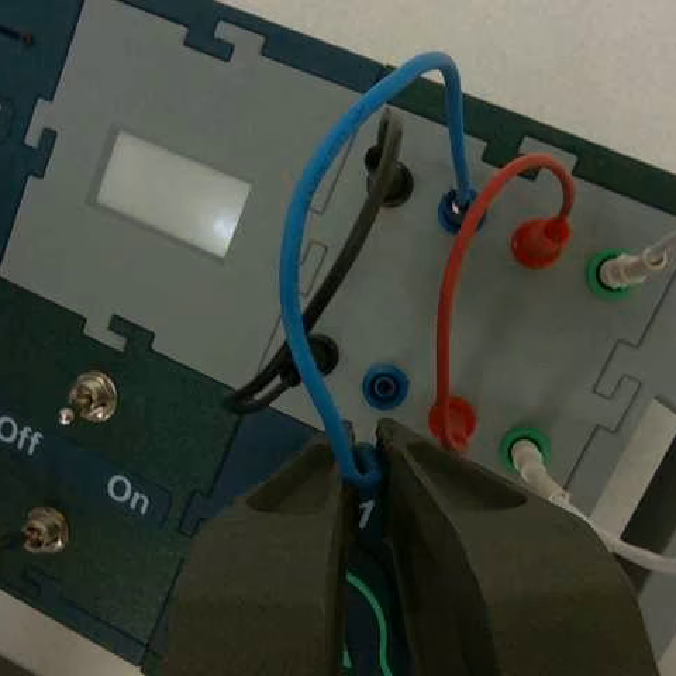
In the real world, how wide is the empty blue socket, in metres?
0.014
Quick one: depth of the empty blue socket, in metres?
0.184
